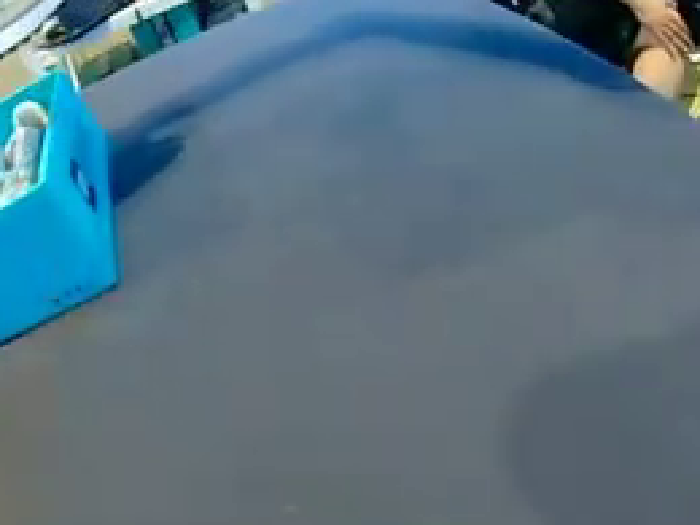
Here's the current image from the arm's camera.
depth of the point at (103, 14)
1.625 meters
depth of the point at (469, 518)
0.313 meters
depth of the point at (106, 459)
0.391 meters
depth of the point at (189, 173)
0.656 meters
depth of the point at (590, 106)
0.587 meters
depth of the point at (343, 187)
0.565 meters
